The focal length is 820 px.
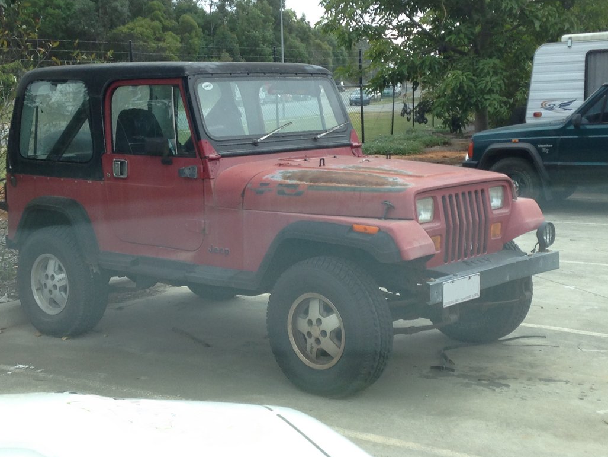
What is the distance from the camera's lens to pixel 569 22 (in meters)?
16.3

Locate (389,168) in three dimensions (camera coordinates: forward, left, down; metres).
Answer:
(5.32, -0.55, -0.39)

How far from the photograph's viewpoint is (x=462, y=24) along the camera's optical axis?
16.8 m

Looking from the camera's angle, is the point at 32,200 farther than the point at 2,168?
No

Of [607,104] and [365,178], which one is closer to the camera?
[365,178]

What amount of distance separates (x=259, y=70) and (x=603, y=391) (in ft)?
10.4

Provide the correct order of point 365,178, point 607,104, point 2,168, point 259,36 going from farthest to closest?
1. point 259,36
2. point 607,104
3. point 2,168
4. point 365,178

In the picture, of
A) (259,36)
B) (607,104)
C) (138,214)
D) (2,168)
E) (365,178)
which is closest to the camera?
(365,178)

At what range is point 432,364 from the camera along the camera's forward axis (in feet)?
18.2

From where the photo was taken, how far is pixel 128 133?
5938mm

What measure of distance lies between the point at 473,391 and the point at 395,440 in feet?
2.95

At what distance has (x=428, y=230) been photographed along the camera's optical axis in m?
4.80

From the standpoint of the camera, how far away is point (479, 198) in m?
5.25

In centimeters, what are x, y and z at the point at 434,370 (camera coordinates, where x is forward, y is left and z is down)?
(540, -86, 93)

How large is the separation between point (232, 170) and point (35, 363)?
1957mm

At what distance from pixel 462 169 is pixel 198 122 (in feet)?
5.86

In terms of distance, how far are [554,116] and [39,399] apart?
1319cm

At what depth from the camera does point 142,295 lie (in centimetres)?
776

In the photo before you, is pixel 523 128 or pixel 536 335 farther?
pixel 523 128

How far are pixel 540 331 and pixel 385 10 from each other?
40.0 ft

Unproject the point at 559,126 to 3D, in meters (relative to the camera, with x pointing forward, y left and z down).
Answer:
(11.95, -3.72, -1.48)

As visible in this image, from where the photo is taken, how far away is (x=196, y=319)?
688cm

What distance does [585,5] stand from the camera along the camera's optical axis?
16.9m
